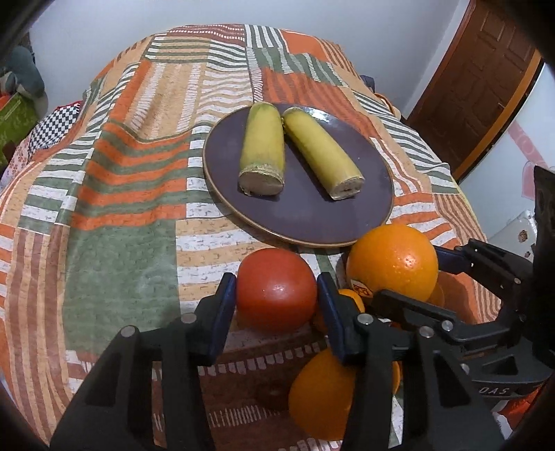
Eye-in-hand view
Input: If the big orange at (x=395, y=257) were pushed directly toward the centre of the photo, which way would it move in the image, right or left?
Output: left
Input: When the big orange at (x=395, y=257) is pulled away from the red tomato at (x=276, y=284), which side of the big orange at (x=395, y=257) goes last, left or right?
Output: left
